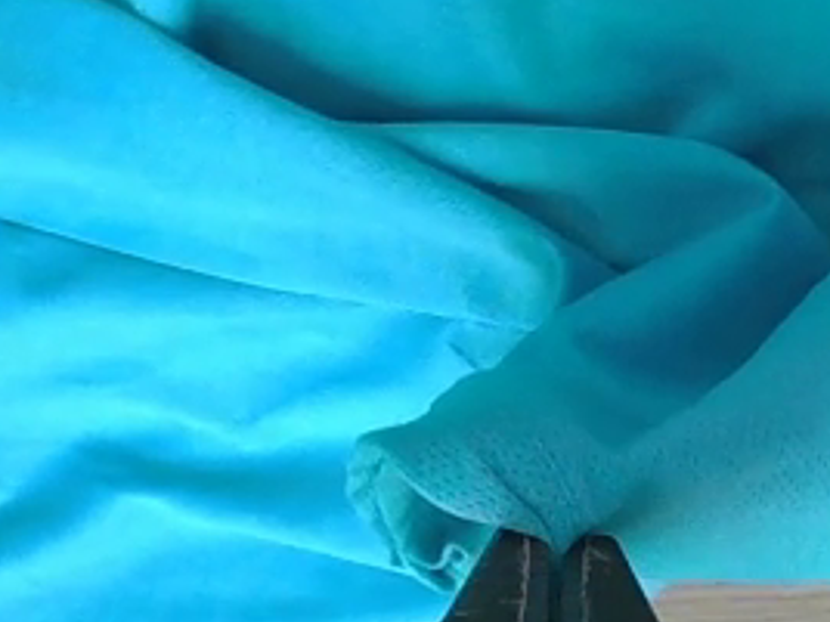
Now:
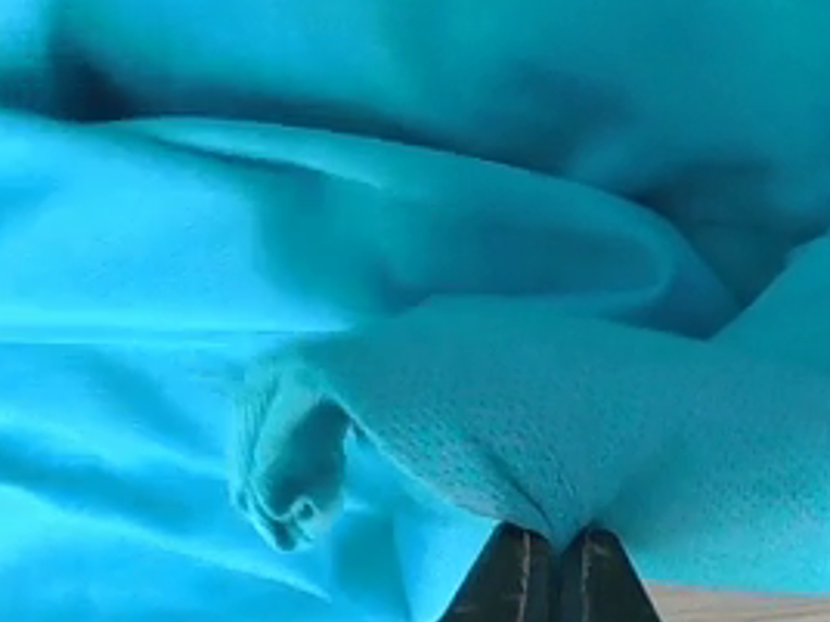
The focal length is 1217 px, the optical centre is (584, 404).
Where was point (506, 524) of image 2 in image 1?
on the gripper
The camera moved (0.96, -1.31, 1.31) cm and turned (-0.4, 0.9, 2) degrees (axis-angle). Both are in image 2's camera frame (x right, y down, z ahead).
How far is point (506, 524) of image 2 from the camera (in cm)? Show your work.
Match in image 1: it moves with the camera, so can't triangulate
Estimated depth ~ 14.2 cm
